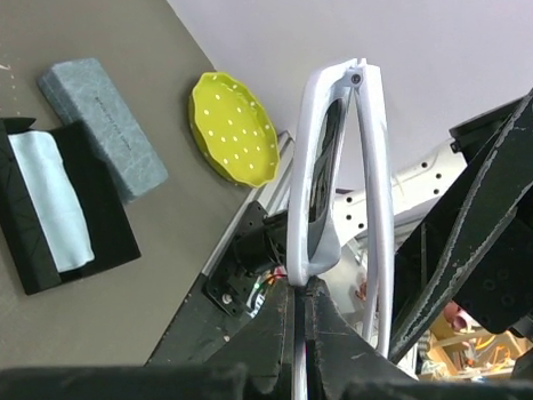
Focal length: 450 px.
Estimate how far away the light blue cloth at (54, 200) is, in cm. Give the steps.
Actual span ≈ 14.3 cm
Edges: (29, 131), (79, 266)
Span in pixels = √((79 − 29)² + (266 − 131)²) = 144 px
Depth = focal length × actual span ÷ span in pixels = 450 × 14.3 ÷ 144 = 44.7 cm
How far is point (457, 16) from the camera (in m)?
0.656
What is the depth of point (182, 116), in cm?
64.6
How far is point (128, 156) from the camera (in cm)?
50.2
